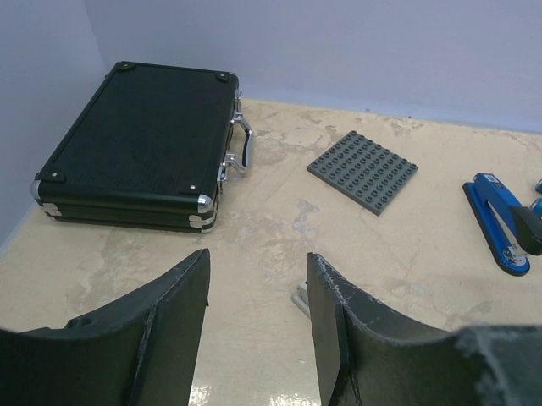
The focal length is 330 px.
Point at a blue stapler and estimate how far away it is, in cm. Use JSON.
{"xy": [511, 226], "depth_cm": 41.1}
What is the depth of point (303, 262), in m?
0.402
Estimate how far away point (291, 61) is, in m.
0.585
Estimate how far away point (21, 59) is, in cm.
41.8
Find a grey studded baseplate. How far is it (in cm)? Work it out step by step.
Location: (360, 168)
Opposite edges: (331, 148), (398, 191)
Size in the image = √((398 − 331)² + (191 − 148)²) = 80 px
Actual size ≈ 12.5 cm
Depth = focal length × actual size ÷ size in the image = 330 × 12.5 ÷ 80 = 51.6 cm
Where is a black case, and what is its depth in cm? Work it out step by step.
Location: (141, 161)
Opposite edges: (63, 138), (250, 156)
Size in the image = √((250 − 63)² + (156 − 138)²) = 188 px
Actual size ≈ 24.2 cm
Depth = focal length × actual size ÷ size in the image = 330 × 24.2 ÷ 188 = 42.5 cm
